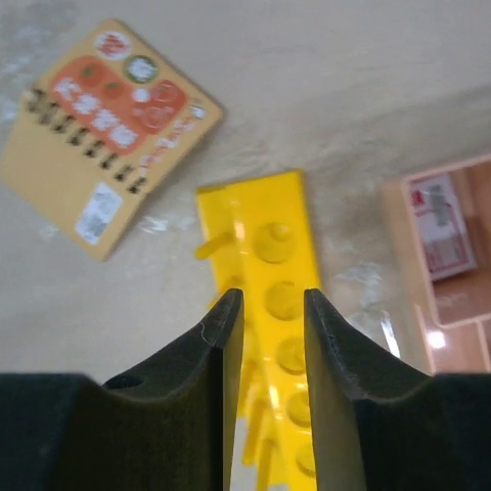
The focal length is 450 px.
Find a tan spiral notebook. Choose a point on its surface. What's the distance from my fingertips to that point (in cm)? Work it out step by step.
Where the fingertips would meet: pixel (273, 298), depth ≈ 15.0 cm
Tan spiral notebook: pixel (115, 117), depth ≈ 29.6 cm
Ahead = object depth - fingertip depth = 29.6 - 15.0 = 14.6 cm
Right of the fingertips ≈ -10.8 cm
Down from the fingertips ≈ -10.6 cm
Straight-line distance = sqrt(ahead^2 + right^2 + down^2) = sqrt(14.6^2 + (-10.8)^2 + (-10.6)^2) = 21.0 cm
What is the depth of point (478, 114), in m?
0.307
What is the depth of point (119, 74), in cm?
30.0
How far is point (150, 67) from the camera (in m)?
0.305
